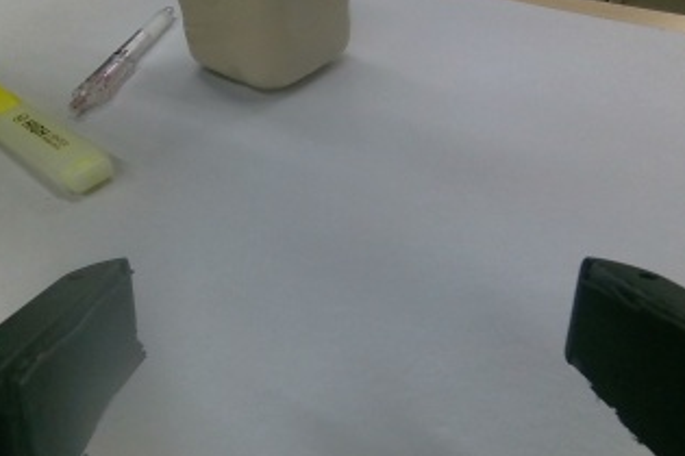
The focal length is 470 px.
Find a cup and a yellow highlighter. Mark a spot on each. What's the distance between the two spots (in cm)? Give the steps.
Cup: at (266, 27), depth ~ 23.7 cm
Yellow highlighter: at (33, 137), depth ~ 22.0 cm
Offset in the image plane ~ 12.3 cm
Depth offset = 23.7 - 22.0 = 1.7 cm
Straight-line distance = sqrt(offset in the image plane**2 + depth offset**2) = sqrt(12.3**2 + 1.7**2) = 12.4 cm
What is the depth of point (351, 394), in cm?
14.1
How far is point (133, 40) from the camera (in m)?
0.306
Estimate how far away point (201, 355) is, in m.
0.152
